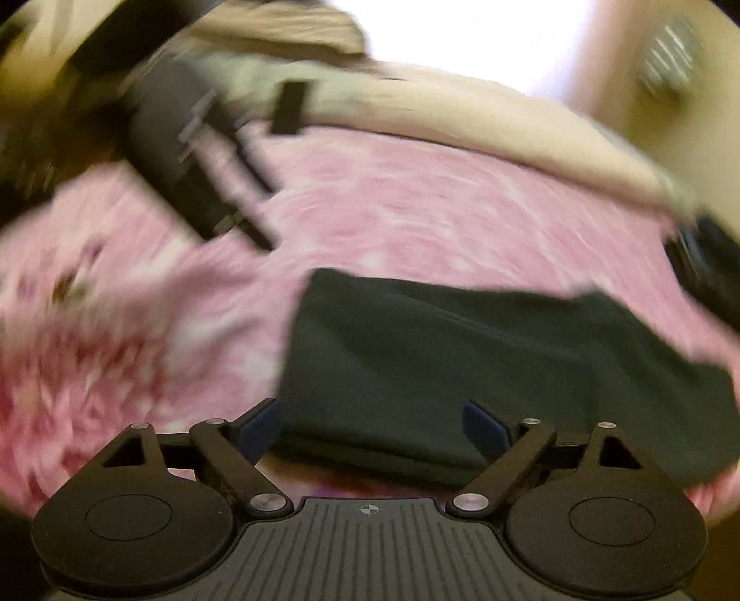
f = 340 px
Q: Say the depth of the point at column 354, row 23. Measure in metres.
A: 0.560
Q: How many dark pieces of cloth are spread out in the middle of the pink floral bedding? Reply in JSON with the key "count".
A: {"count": 1}
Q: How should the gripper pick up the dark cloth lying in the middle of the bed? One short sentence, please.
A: Pinch it gently by an edge or corner and lift slowly so it doesn't bunch up.
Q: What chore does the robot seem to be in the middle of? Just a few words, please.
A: Folding a dark garment
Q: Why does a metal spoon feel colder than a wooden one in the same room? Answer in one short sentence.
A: Metal conducts heat away from your hand faster than wood does.
